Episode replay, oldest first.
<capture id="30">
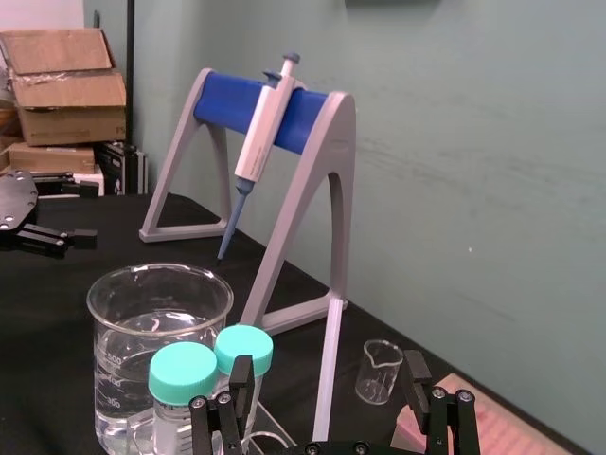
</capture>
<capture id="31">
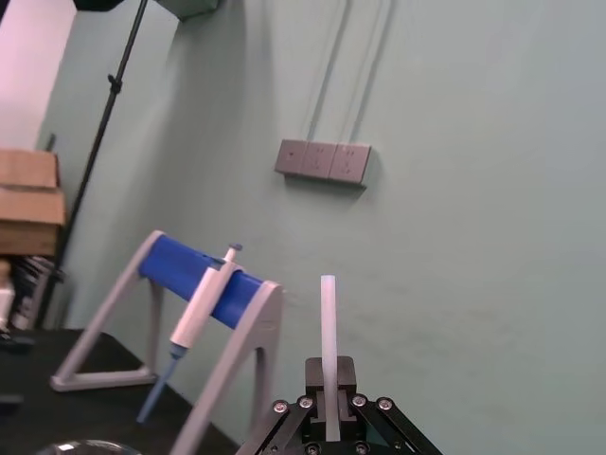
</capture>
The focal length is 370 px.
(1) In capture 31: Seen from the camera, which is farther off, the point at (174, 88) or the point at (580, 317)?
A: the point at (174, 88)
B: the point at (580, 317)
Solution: A
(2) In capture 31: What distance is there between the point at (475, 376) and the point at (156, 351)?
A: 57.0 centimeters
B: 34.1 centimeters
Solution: A
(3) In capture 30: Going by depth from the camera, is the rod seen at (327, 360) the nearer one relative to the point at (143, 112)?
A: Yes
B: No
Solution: A
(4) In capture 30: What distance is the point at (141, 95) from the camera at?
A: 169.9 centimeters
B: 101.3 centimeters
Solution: A
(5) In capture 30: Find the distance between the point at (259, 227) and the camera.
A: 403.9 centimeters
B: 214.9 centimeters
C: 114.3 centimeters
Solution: C
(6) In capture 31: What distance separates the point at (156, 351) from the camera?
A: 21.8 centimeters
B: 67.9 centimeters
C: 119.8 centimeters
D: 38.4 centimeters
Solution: B
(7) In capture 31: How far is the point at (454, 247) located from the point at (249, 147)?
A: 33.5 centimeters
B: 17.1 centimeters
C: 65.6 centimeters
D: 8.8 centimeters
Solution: C
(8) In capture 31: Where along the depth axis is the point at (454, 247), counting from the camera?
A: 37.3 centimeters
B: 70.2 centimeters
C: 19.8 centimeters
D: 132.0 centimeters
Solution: B
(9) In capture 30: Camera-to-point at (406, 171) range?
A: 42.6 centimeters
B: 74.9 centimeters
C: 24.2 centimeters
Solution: B
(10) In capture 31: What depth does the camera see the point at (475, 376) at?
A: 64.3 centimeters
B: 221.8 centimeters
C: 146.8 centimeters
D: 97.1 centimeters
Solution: A
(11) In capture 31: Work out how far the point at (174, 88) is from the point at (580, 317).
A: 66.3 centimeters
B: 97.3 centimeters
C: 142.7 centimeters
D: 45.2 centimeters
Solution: C
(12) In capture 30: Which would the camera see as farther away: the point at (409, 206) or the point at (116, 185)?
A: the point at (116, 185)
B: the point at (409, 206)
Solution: A
